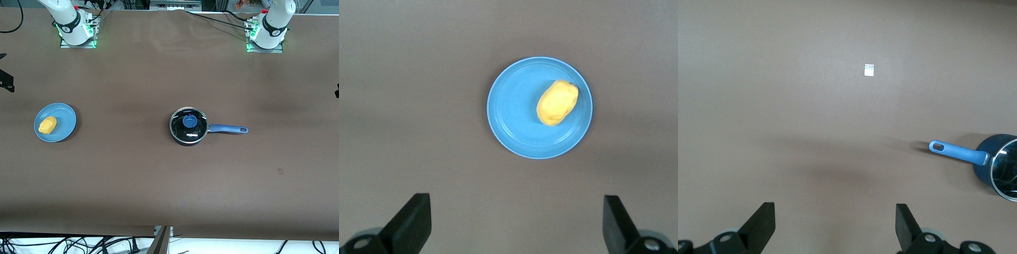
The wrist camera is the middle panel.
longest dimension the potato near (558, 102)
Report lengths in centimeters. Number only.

8.9

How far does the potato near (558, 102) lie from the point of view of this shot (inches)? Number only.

20.9

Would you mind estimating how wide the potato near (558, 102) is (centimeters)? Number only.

6.0

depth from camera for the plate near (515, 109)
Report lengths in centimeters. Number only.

57.1

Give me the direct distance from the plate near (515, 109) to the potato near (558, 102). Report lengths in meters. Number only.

0.091

